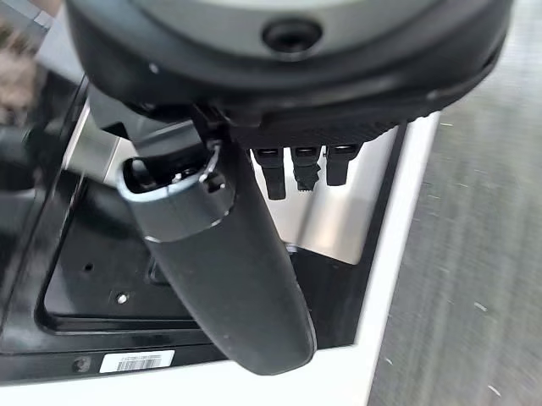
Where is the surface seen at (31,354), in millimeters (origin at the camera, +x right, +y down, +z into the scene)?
(-151, 91, 158)

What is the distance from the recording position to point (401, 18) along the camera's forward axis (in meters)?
0.038

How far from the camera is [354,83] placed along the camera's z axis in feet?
0.150

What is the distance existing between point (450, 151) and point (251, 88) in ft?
2.234

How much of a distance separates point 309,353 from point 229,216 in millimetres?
82

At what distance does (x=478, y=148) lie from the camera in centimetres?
54.0

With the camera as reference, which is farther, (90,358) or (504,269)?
(504,269)

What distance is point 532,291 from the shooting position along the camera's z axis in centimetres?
41.7

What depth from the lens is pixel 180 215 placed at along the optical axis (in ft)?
0.203

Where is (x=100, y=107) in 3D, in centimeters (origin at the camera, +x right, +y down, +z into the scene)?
(-4.1, -2.5, 6.1)

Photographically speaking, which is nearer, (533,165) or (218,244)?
(218,244)

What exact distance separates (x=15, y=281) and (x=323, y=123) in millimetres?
211

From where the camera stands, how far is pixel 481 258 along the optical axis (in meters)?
0.479

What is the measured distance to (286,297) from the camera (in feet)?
0.299

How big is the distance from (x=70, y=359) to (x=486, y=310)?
594 mm

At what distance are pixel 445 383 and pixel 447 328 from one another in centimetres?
9.3

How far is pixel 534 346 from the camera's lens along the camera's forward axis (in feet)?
1.291

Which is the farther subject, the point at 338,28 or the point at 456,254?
the point at 456,254

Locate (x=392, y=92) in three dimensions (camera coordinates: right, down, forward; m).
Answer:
(0.023, -0.022, 0.048)

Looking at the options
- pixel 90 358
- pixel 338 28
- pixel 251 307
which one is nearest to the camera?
pixel 338 28

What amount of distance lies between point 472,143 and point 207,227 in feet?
2.243

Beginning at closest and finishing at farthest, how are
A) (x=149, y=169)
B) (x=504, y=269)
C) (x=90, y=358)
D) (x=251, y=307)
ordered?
(x=149, y=169), (x=251, y=307), (x=90, y=358), (x=504, y=269)

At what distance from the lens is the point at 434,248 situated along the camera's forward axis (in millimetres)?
539
